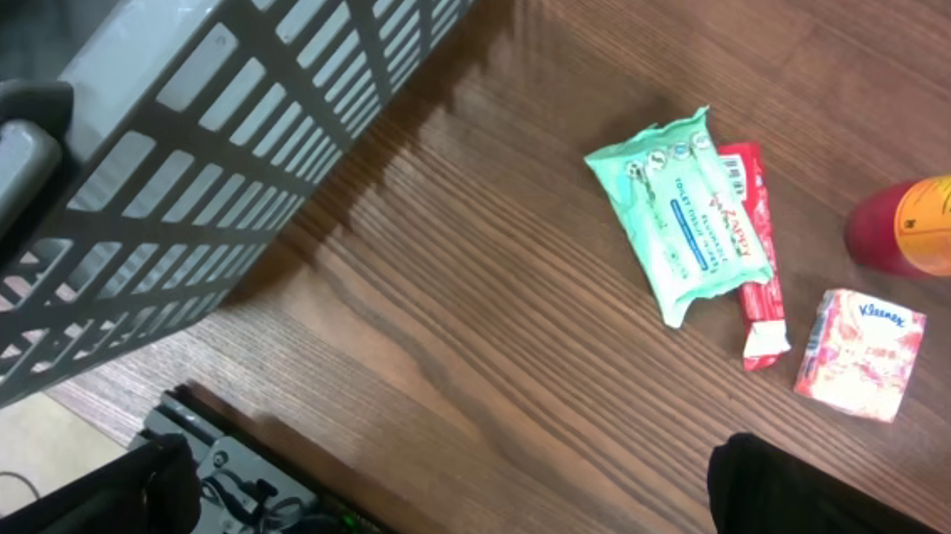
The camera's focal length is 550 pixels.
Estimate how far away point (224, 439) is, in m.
0.35
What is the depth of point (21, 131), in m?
0.12
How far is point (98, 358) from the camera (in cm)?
22.8
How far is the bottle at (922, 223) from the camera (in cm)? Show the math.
Actual span ~ 5.7 cm
Endpoints: (920, 180), (925, 276)
Span in the image = sqrt((925 - 920)**2 + (276 - 180)**2) = 96 px
Distance from the camera = focal length * actual span / span in the image = 550 * 5.7 / 96 = 32.7 cm
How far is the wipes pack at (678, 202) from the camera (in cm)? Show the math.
Actual span ~ 11.5 cm
Endpoints: (644, 131), (723, 293)
Span in the image = sqrt((723 - 644)**2 + (293 - 131)**2) = 180 px
Distance from the camera = focal length * actual span / span in the image = 550 * 11.5 / 180 = 35.1 cm
